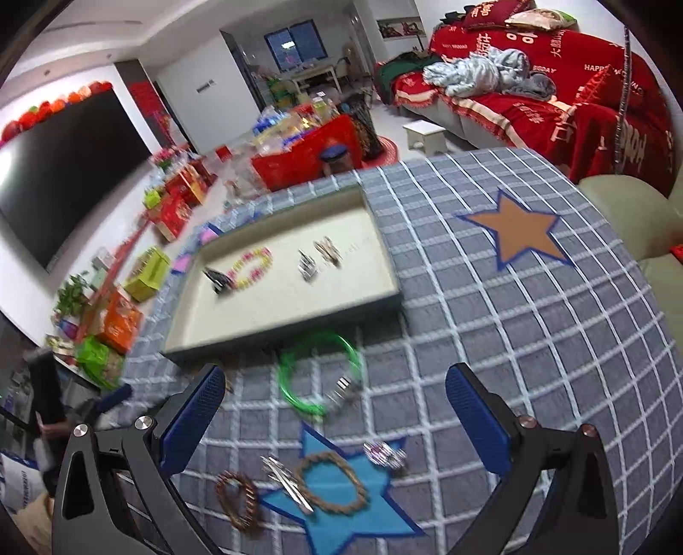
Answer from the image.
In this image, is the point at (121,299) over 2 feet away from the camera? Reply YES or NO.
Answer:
YES.
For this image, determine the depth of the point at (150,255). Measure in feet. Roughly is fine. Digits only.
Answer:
5
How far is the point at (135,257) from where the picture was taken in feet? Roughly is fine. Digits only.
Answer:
5
